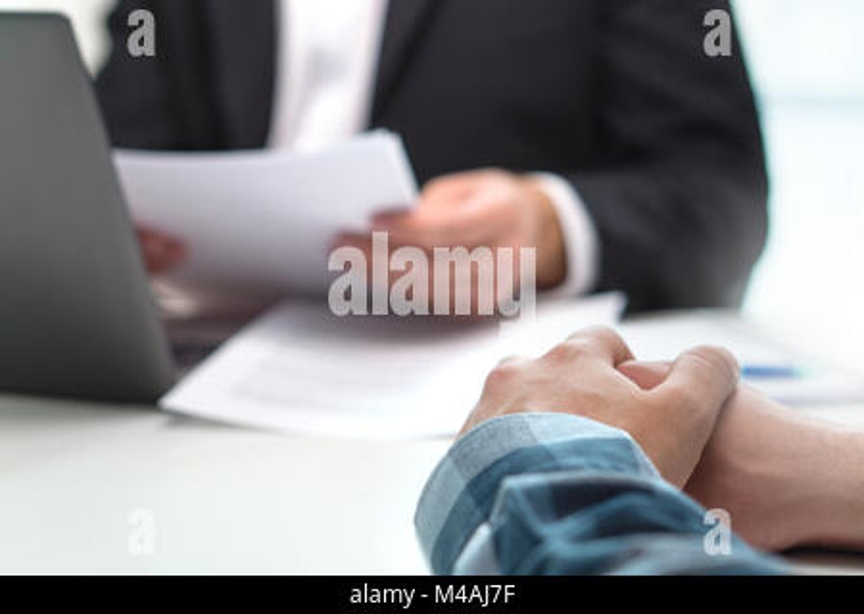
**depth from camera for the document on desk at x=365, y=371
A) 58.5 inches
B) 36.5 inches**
B

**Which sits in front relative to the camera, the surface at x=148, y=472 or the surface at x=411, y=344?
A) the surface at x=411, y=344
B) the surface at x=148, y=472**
B

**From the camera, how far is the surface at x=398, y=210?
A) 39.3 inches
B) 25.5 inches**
A

